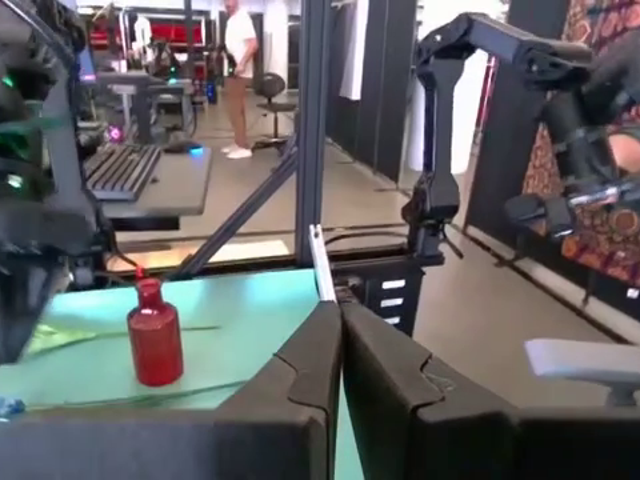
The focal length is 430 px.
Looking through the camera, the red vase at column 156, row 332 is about 49 cm away.
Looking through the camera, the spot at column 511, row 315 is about 215 cm away.
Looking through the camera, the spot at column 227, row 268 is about 76 cm away.
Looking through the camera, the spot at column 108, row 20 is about 404 cm away.
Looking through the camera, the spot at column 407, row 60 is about 376 cm away.
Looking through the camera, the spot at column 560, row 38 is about 217 cm away.
